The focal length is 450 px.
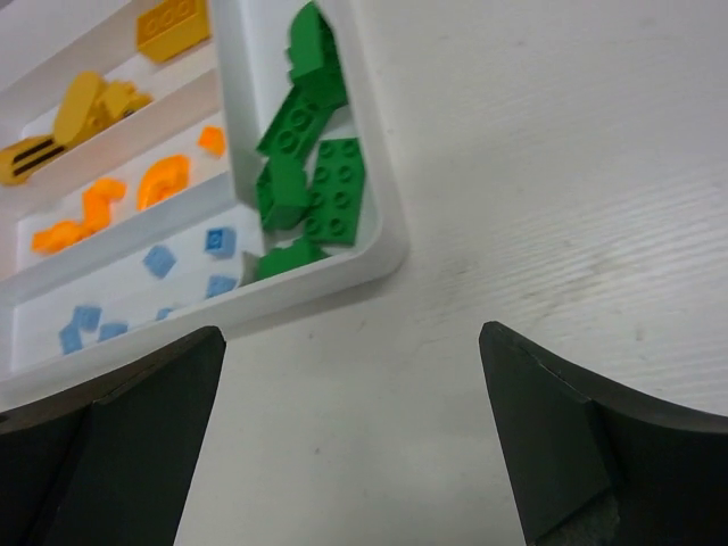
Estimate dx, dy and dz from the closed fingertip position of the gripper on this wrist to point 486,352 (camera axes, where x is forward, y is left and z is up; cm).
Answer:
(-0.4, -4.4, -0.5)

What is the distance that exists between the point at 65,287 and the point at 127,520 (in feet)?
1.068

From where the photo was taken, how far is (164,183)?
30.6 centimetres

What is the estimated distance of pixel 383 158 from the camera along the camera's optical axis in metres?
0.256

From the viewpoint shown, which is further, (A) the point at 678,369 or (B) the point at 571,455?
(A) the point at 678,369

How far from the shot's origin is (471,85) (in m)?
0.256

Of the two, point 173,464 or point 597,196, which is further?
point 597,196

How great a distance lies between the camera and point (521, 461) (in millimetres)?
111

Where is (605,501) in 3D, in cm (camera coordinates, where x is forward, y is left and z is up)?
(7.2, -3.9, -3.6)

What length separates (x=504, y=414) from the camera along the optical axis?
4.94 inches

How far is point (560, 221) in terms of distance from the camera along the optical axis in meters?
0.222

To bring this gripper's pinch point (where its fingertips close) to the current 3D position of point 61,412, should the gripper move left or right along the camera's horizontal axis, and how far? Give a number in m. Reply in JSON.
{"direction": "left", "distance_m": 0.049}

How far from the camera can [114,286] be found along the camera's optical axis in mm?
330

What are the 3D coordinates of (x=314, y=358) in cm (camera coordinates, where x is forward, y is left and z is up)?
(25.7, 2.9, -4.7)

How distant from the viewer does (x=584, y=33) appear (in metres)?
0.238

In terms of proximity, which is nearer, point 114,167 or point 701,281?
point 701,281

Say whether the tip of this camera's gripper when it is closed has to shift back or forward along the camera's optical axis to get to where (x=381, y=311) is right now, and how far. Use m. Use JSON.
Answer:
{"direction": "forward", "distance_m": 0.098}

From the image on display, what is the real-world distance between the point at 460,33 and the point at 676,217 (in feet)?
0.525

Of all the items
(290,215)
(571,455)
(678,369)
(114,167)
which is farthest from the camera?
(114,167)

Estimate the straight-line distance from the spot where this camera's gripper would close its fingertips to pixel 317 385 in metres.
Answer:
0.113

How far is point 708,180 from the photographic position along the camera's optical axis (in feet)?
0.659

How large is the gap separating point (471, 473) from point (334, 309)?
0.111m

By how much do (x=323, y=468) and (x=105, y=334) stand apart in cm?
18.2

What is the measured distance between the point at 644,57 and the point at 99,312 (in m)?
0.379

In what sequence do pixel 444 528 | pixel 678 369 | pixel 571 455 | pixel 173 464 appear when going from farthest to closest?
1. pixel 444 528
2. pixel 678 369
3. pixel 173 464
4. pixel 571 455

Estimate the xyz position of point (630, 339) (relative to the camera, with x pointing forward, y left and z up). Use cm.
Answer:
(19.8, -11.8, -2.8)

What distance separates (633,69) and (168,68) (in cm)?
33.0
